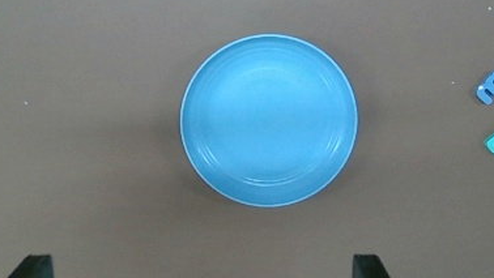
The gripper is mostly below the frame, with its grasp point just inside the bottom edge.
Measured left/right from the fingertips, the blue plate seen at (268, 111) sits 0.05m to the right.
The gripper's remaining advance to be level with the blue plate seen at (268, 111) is 0.42m.
